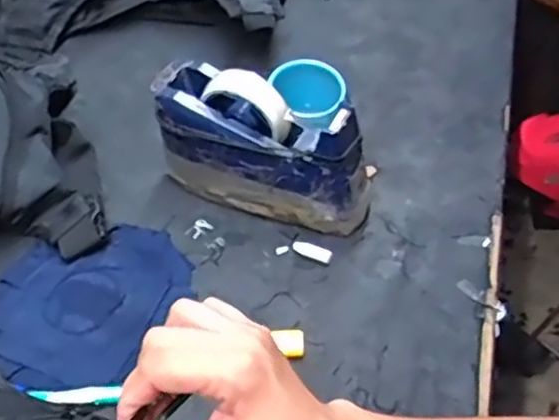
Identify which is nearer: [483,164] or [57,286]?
[57,286]

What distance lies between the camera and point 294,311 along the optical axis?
593 millimetres

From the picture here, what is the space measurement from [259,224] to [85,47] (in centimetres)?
37.3

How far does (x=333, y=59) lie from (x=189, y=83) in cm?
23.8

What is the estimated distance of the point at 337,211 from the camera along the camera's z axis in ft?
2.06

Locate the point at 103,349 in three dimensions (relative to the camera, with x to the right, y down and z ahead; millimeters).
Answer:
(-149, 119, 574)

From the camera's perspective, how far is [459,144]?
0.72 metres

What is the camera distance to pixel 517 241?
5.361ft

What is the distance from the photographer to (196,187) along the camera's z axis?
0.68 metres

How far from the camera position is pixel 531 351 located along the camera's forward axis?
136.0cm

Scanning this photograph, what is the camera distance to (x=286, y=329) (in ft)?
1.86

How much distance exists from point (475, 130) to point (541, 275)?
97.6 cm

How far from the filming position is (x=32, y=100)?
2.326 ft

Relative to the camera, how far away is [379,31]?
0.88 metres

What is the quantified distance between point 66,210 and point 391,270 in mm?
312

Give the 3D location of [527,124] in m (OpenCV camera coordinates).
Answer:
(0.405, -0.139, 1.092)

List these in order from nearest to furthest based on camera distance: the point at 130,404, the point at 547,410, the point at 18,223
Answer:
the point at 130,404, the point at 18,223, the point at 547,410

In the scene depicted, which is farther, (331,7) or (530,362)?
(530,362)

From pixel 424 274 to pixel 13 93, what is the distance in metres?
0.45

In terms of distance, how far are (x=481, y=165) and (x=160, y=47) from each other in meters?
0.42

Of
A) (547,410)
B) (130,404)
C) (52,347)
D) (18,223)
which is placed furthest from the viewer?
(547,410)

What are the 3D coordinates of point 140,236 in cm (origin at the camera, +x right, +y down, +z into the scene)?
(-13.3, 2.6, 65.5)

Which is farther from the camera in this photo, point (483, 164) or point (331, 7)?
point (331, 7)
